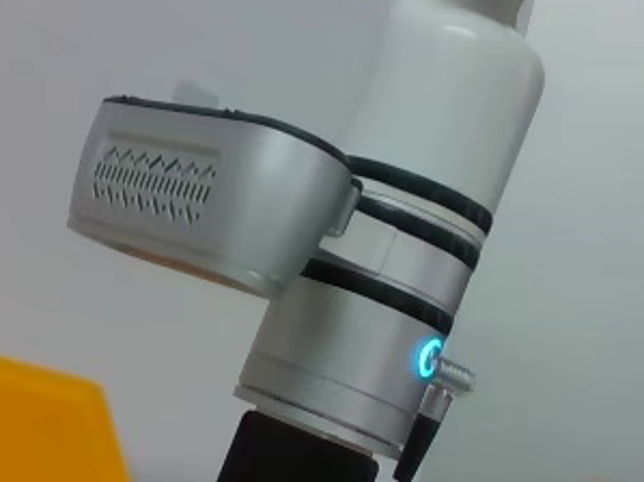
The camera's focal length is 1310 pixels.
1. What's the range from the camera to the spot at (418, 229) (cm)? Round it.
41 cm.
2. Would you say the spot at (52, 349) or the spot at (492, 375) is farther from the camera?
The spot at (492, 375).
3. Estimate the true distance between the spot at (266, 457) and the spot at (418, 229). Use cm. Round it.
9 cm.
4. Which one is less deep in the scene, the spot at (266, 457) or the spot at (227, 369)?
The spot at (266, 457).
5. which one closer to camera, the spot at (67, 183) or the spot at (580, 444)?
The spot at (67, 183).
